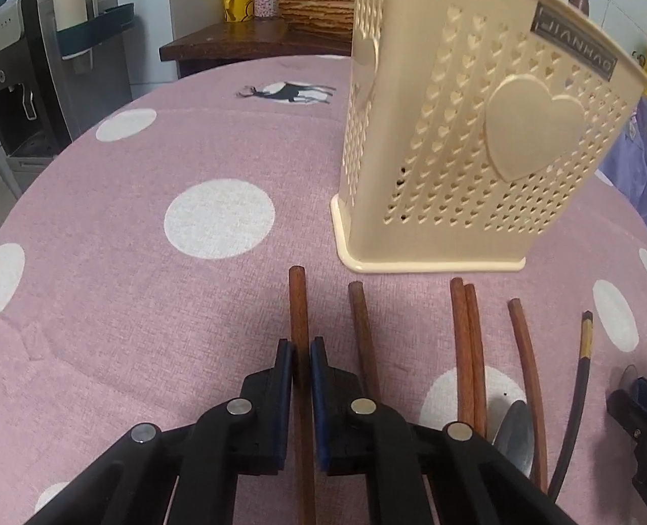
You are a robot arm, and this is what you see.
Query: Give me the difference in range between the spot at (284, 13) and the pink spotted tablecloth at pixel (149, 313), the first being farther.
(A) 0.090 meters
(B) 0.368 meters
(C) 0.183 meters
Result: B
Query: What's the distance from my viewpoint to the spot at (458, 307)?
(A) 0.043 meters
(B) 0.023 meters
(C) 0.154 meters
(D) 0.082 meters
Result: C
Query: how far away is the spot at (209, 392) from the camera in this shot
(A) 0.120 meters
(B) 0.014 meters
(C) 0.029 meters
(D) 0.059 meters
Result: A
